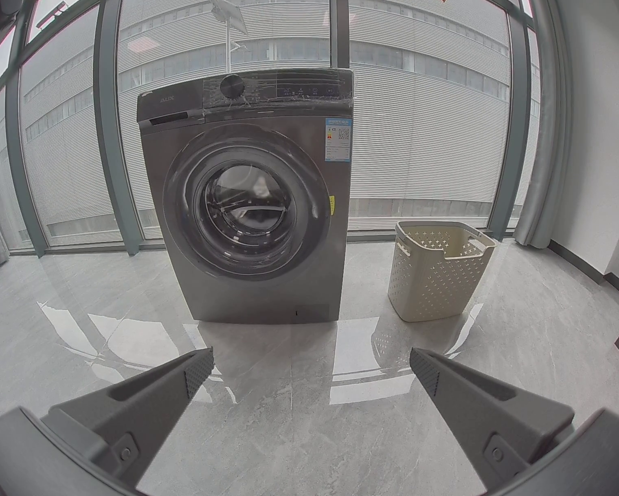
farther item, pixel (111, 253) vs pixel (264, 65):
pixel (111, 253)
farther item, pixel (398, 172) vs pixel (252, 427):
pixel (398, 172)
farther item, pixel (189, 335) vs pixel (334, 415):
pixel (189, 335)
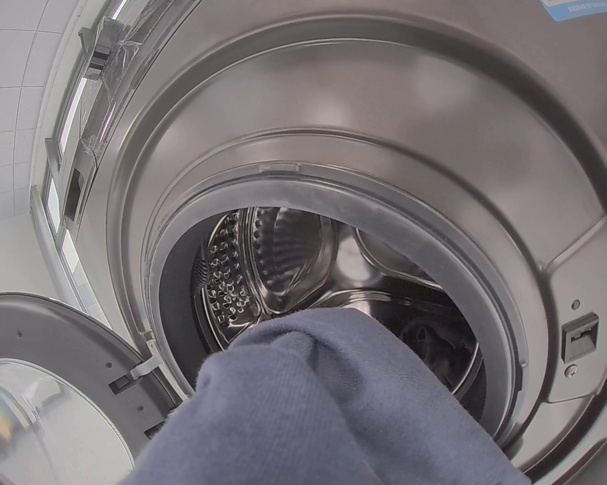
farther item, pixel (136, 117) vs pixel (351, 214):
pixel (136, 117)
